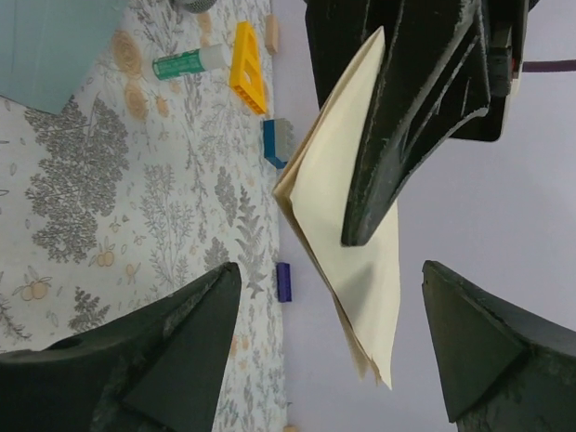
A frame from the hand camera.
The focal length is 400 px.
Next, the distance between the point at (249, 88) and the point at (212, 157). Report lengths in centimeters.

Around 15.3 cm.

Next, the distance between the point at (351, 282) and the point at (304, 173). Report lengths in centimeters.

Around 5.3 cm.

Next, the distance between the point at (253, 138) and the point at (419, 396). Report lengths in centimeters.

Around 45.6 cm.

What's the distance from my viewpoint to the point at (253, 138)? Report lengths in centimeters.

Around 62.3 cm.

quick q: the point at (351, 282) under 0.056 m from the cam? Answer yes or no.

No.

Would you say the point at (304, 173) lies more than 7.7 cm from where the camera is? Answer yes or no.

Yes.

